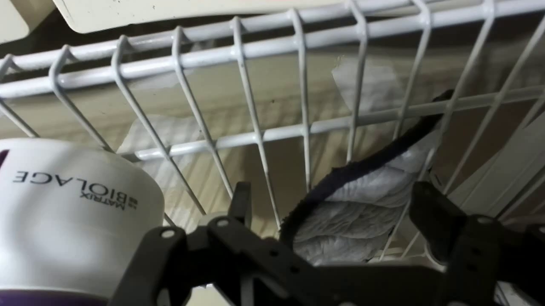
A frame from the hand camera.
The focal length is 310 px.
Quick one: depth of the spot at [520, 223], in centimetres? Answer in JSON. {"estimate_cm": 29.2}
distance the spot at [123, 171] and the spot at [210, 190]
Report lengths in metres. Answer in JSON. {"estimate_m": 0.331}
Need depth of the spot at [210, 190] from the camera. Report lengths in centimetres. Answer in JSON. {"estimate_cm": 47.9}
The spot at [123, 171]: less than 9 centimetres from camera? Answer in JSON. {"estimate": false}
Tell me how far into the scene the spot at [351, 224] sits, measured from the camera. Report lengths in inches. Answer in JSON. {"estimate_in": 7.6}
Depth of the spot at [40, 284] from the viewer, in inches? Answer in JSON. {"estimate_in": 4.4}
